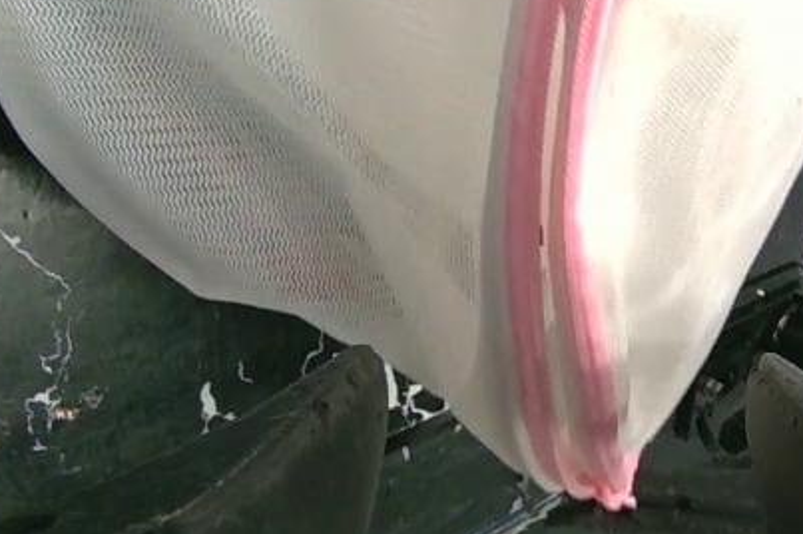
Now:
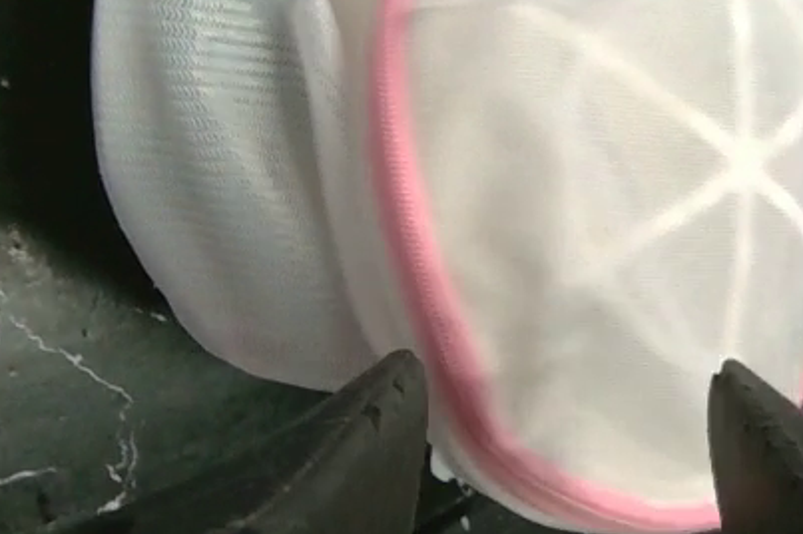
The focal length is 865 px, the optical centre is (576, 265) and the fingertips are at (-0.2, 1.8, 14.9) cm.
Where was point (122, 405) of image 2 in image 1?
[59, 294]
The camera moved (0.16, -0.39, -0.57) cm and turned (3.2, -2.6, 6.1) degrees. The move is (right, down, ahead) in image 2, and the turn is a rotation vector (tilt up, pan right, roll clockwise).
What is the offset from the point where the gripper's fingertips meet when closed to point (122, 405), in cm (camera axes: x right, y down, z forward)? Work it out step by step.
Same point in image 1: (59, 294)
Lens distortion: small
Corrected for the turn = (59, 294) rotated by (-3.2, 2.6, -6.1) degrees = (117, 393)
Parallax in y = 393 - 405 = -12 px
Pixels from centre = 393 - 265 = 128 px
Depth = (focal length * move down - pixels from centre * move ahead) / parallax = (865 * (-0.39) - 128 * (-0.57)) / (-12) = (-337.35 - (-72.96)) / (-12) = -264.39 / (-12) = 22.0 cm
Right of the camera ≈ -11.7 cm
Down from the camera ≈ 3.6 cm
Offset = (right, down, depth) - fingertips = (-11.7, 3.6, 22.0) - (-0.2, 1.8, 14.9) = (-11.5, 1.8, 7.1) cm
Between the fingers? no
